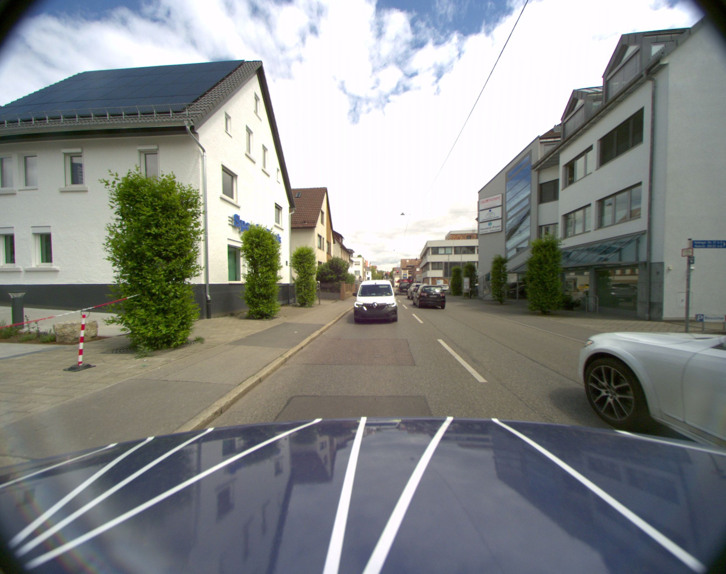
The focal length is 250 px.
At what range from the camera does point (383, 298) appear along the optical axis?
11054 millimetres

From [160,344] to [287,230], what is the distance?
45.4ft

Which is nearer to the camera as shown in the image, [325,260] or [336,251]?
[325,260]

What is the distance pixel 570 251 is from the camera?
16.4 meters

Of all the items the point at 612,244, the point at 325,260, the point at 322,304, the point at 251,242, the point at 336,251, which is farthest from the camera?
the point at 336,251

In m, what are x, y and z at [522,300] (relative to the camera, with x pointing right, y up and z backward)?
(14.25, -0.91, -23.00)

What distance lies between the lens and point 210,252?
32.8 ft

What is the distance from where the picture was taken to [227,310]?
10975 mm

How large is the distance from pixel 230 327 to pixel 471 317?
11026 millimetres

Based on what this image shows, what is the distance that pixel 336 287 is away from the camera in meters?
24.4

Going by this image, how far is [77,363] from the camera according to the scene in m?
4.87

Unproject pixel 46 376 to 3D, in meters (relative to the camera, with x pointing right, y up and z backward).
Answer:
(-5.17, -1.42, -4.15)

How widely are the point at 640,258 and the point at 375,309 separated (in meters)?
11.8

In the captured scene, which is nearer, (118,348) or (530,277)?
(118,348)

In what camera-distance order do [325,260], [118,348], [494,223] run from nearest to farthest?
[118,348]
[494,223]
[325,260]

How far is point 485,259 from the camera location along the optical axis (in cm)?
2291

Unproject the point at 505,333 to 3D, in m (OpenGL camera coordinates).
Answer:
(4.93, -1.52, -8.91)

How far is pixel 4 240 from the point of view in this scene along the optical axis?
10259mm

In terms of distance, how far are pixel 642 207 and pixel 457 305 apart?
11.8m

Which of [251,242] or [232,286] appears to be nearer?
[251,242]

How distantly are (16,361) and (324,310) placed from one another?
441 inches

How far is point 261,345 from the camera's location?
21.6 ft

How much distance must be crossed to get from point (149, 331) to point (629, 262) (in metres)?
17.8
